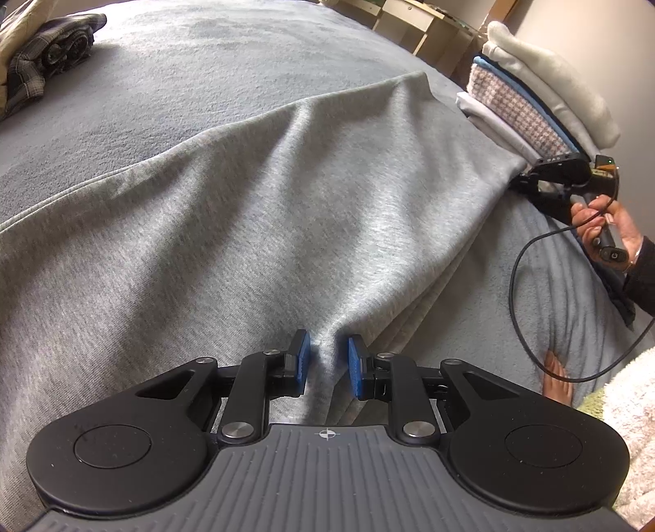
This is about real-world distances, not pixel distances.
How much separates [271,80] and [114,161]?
0.202 metres

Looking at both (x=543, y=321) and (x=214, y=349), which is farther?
(x=543, y=321)

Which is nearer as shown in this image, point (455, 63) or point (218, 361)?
point (218, 361)

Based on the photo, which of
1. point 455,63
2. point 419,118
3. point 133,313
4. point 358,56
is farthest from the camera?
point 455,63

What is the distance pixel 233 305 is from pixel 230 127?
0.130 metres

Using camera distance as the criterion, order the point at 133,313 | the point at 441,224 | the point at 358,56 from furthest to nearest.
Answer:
the point at 358,56
the point at 441,224
the point at 133,313

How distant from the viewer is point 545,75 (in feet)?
1.132

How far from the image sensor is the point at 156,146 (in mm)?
177

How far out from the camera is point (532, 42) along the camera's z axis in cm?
33.3

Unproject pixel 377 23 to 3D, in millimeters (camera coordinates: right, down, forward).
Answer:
(235, -1205, 1146)

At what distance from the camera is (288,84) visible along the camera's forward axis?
0.294 m

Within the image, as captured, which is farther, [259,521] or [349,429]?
[349,429]

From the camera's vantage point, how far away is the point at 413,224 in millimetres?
222

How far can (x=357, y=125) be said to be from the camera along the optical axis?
284 millimetres

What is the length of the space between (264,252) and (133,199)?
83 mm

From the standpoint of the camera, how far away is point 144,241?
0.136m

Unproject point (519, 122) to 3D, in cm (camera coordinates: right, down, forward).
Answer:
(35.5, -27.2, 44.5)

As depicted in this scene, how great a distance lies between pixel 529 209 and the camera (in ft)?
1.234

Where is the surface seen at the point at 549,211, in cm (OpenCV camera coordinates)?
(34.0, -8.7, 37.8)

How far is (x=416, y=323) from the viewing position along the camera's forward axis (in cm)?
18.3

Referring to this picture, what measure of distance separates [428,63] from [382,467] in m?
1.710

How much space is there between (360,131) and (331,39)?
15.62 inches

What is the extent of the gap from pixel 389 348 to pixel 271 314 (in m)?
0.068
